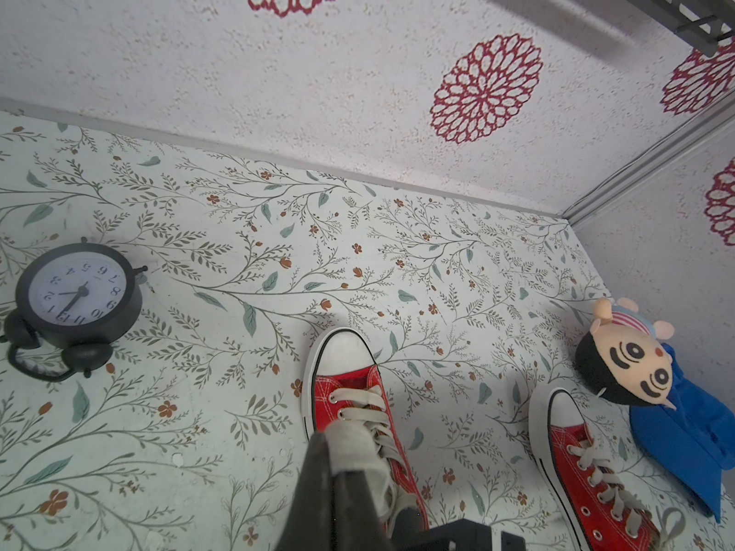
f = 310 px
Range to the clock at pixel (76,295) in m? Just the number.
0.241
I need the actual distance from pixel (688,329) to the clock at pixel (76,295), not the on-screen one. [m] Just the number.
0.993
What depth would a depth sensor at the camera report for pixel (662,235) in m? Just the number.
0.718
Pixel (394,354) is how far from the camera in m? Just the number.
0.399
